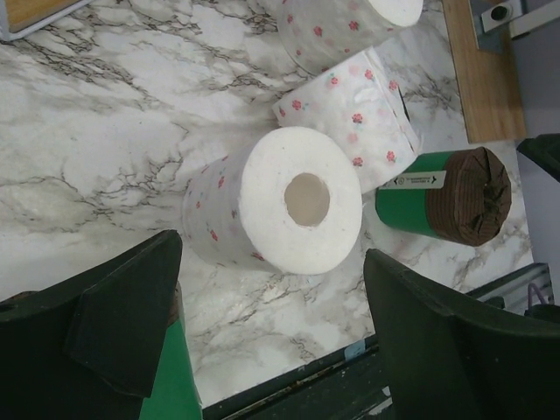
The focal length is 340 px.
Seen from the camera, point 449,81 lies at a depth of 588 mm.
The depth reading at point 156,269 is 122 mm.
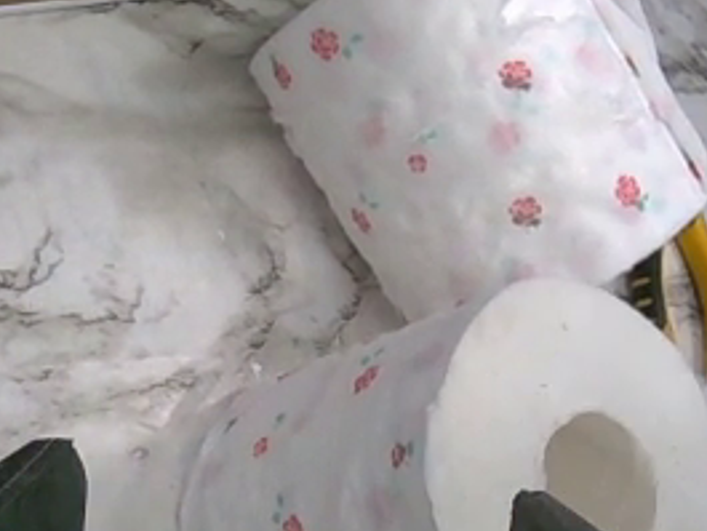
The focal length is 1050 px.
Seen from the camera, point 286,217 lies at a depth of 365 mm.
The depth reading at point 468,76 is 305 mm.
